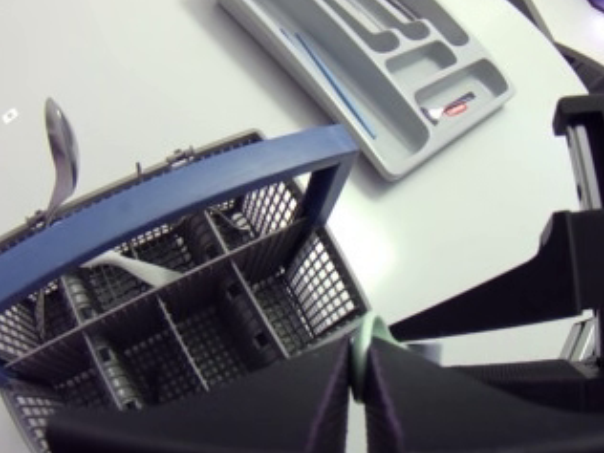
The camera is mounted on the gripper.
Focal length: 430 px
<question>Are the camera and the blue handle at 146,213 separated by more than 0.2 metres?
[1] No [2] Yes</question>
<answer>1</answer>
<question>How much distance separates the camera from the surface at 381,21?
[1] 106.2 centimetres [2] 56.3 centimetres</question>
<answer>2</answer>
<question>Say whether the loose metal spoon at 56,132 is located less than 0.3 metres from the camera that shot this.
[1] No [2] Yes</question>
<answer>2</answer>
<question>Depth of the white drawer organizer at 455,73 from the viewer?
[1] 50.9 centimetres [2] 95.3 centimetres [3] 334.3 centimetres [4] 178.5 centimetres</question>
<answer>1</answer>
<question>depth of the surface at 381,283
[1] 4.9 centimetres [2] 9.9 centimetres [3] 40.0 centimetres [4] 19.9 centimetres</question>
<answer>3</answer>
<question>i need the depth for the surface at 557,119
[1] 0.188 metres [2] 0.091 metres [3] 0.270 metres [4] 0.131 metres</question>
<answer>4</answer>
